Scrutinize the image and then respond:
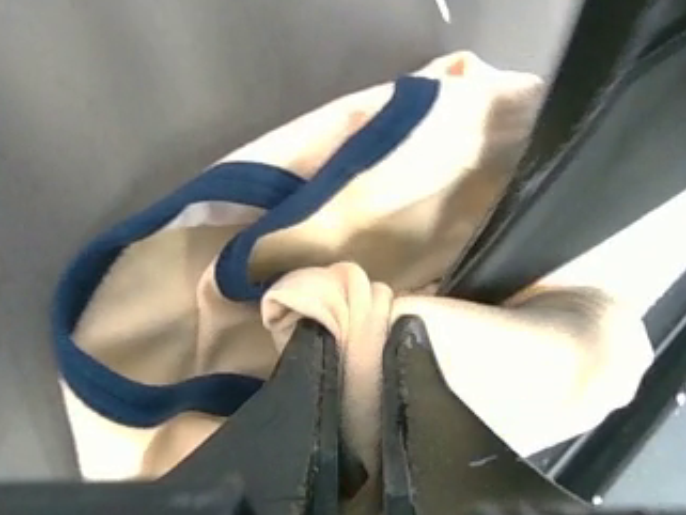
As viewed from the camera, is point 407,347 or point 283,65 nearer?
point 407,347

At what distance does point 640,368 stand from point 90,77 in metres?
0.12

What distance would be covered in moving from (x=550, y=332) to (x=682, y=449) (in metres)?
0.16

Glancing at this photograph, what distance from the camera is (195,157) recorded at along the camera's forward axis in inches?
5.85

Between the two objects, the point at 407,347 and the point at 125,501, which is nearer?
the point at 125,501

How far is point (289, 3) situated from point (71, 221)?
0.06m

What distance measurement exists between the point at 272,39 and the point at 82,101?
1.56 inches

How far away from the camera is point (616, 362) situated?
163mm

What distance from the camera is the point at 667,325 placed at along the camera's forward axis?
290mm

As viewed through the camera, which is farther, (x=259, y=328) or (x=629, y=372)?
(x=629, y=372)

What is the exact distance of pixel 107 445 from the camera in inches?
5.37

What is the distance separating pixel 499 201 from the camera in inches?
5.95

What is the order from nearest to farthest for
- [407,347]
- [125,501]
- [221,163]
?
1. [125,501]
2. [407,347]
3. [221,163]

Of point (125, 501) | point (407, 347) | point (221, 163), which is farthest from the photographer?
point (221, 163)

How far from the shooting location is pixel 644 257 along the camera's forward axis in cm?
25.5

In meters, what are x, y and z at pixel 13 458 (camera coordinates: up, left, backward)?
(-0.032, 0.053, -0.135)

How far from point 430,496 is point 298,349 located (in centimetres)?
5.5

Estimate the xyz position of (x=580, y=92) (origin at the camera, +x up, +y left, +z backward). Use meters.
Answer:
(0.026, -0.037, -0.128)

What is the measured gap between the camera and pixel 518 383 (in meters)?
0.15

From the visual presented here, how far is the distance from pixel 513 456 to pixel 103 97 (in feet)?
0.29

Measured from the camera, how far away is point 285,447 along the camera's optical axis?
8.9 centimetres

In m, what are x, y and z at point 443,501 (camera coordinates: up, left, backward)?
(-0.021, -0.009, -0.073)

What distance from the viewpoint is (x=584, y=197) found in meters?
0.15
